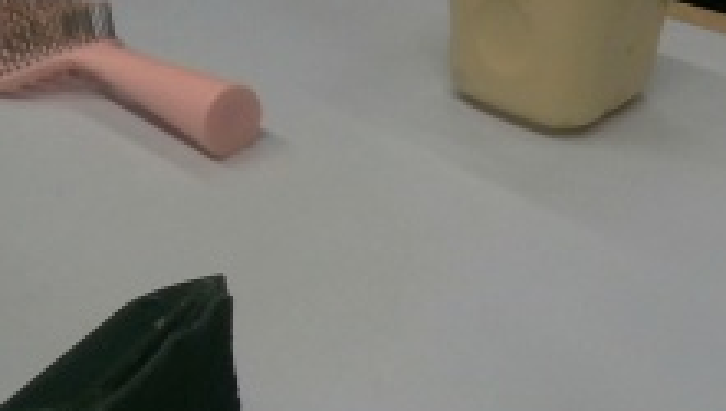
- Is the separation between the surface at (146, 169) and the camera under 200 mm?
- No
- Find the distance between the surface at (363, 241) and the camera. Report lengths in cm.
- 26.1 cm
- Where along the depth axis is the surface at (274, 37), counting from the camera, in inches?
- 17.0 in
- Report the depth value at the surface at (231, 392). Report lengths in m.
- 0.091 m
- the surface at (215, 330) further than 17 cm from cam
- No
